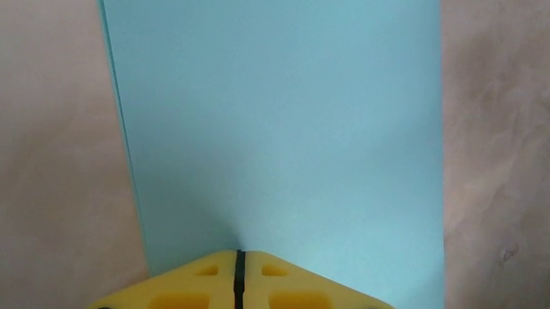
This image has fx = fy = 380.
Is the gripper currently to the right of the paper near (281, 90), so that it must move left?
no
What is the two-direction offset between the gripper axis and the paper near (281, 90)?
1.0 cm to the right and 3.9 cm up
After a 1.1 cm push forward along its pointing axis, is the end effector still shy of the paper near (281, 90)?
yes
